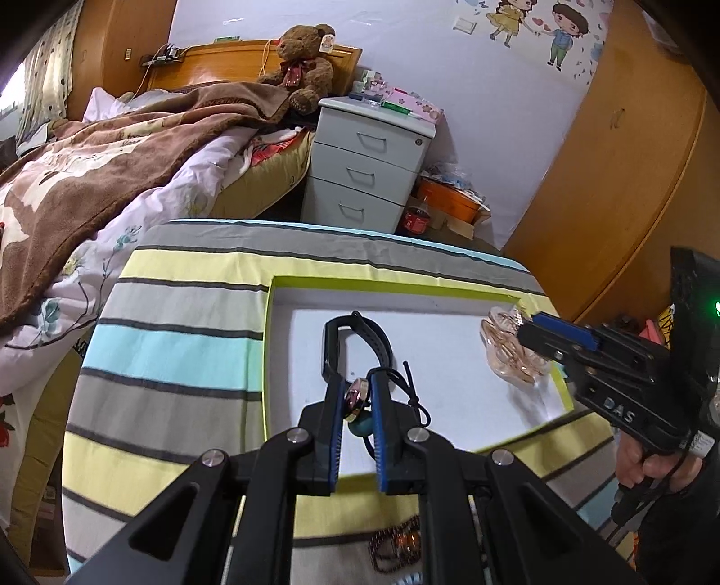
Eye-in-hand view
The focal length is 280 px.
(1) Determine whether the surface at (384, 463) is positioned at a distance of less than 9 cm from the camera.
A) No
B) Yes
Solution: B) Yes
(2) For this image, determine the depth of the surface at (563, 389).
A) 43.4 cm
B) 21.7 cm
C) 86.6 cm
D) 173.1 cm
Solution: B) 21.7 cm
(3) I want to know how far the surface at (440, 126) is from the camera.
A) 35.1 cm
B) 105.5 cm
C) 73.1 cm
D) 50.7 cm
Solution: B) 105.5 cm
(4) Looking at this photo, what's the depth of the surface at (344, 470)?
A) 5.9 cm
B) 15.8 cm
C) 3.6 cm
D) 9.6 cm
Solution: B) 15.8 cm
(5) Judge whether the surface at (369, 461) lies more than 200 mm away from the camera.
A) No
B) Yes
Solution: A) No
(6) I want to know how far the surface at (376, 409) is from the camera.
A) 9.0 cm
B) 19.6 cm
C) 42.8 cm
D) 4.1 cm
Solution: A) 9.0 cm
